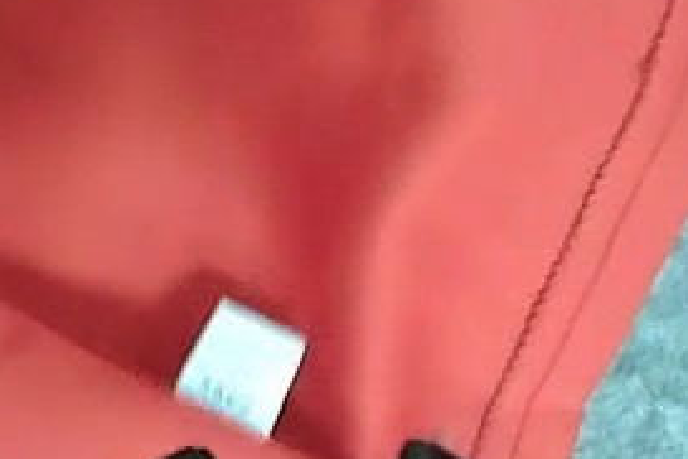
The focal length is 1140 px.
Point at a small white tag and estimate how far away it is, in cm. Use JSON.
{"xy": [235, 364], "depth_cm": 18.0}
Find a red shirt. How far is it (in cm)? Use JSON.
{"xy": [117, 59], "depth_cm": 17.0}
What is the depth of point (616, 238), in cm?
18.1
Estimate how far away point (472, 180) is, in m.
0.173
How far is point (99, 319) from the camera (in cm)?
18.0
